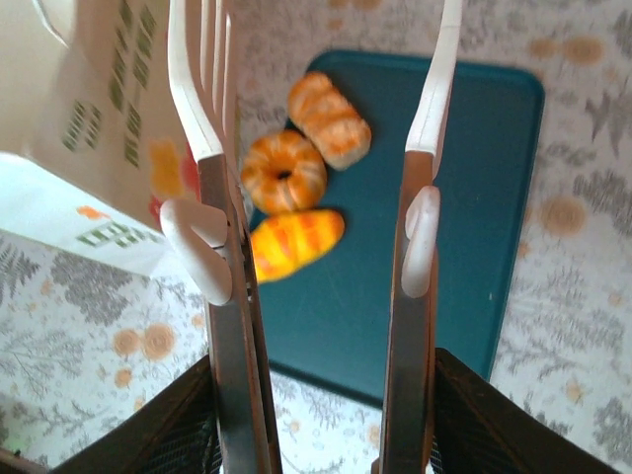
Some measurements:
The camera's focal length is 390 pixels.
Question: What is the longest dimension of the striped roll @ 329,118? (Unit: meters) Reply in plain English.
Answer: Measured along its longest side, the striped roll @ 329,118 is about 0.111 metres.

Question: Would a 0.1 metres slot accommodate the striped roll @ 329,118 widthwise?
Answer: yes

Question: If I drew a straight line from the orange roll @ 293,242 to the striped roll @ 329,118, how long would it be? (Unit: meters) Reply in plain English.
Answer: Measured point to point, the orange roll @ 293,242 and the striped roll @ 329,118 are 0.134 metres apart.

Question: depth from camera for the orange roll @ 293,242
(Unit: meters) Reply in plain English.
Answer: The scene depth at the orange roll @ 293,242 is 0.378 metres.

